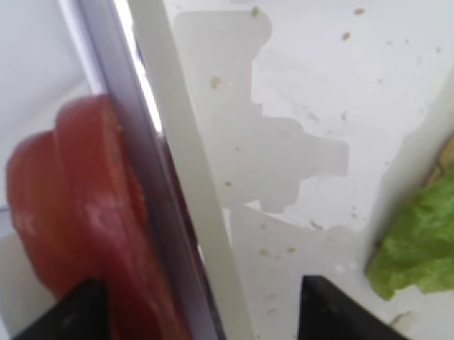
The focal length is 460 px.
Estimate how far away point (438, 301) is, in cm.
17.7
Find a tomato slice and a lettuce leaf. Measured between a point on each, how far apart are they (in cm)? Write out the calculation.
Tomato slice: pixel (75, 196), depth ≈ 10.6 cm
Lettuce leaf: pixel (441, 244), depth ≈ 15.0 cm
Difference in the image plane ≈ 10.7 cm
Depth difference = 15.0 - 10.6 = 4.4 cm
Total distance = √(difference in the image plane² + depth difference²) = √(10.7² + 4.4²) = 11.6 cm
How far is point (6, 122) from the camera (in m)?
0.162
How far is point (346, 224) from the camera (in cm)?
16.9
